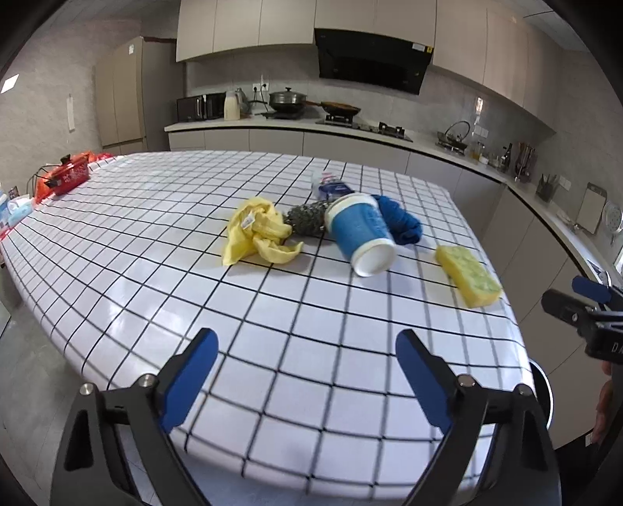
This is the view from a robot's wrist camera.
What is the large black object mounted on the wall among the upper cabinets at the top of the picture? It is a range hood.
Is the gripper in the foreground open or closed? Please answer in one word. Open
Roughly how much farther back than the crumpled yellow cloth @ [256, 231] is the point @ [331, 187]? Roughly is fine. Spell it out. Four inches
The yellow-green sponge @ [469, 280] closer than 6 inches to the lens? Return a boolean. False
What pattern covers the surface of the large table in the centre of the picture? The table surface has a grid of dark lines on a white background.
